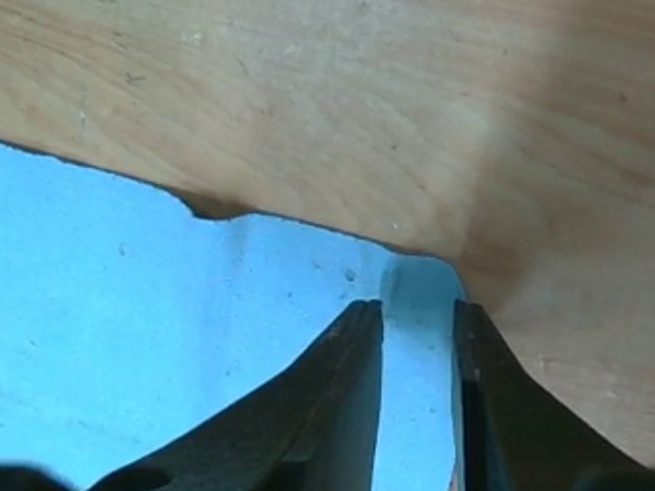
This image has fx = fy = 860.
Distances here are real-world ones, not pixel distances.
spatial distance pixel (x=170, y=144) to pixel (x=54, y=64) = 0.9 in
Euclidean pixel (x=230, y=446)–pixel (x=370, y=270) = 2.8 in
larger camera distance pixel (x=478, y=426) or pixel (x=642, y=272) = pixel (x=642, y=272)
